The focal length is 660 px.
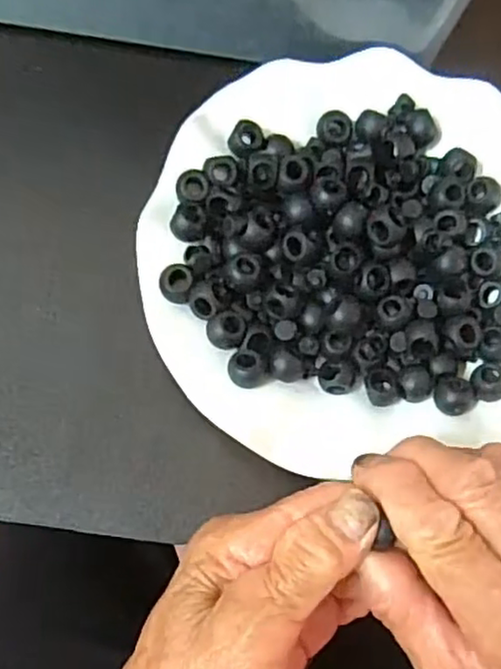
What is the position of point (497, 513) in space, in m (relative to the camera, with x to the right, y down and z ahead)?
(0.073, 0.053, 0.186)

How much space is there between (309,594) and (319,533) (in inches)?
0.73

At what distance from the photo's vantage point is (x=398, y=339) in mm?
266

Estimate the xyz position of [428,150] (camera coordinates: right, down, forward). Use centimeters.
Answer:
(8.0, -8.0, 30.6)

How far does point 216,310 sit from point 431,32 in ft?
0.49

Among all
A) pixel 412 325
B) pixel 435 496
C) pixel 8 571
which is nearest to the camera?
pixel 435 496

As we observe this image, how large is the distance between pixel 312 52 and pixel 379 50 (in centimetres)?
3.0

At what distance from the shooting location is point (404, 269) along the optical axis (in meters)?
0.27

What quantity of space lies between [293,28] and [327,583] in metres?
0.23

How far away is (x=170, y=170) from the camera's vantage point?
0.29 meters

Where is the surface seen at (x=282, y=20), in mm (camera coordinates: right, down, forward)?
(15, -131, 306)

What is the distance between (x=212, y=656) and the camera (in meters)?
0.18

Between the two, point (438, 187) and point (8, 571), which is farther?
point (8, 571)

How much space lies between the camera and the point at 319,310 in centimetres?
27.9

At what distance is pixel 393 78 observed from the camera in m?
0.31

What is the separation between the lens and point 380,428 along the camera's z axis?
10.50 inches

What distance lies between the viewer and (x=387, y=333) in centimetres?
26.9

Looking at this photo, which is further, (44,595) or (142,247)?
(44,595)

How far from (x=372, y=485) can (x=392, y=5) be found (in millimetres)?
195

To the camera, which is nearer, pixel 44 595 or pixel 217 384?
pixel 217 384

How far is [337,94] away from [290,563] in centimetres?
20.8

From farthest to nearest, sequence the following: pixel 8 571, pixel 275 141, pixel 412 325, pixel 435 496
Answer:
1. pixel 8 571
2. pixel 275 141
3. pixel 412 325
4. pixel 435 496

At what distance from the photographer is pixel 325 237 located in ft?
0.93
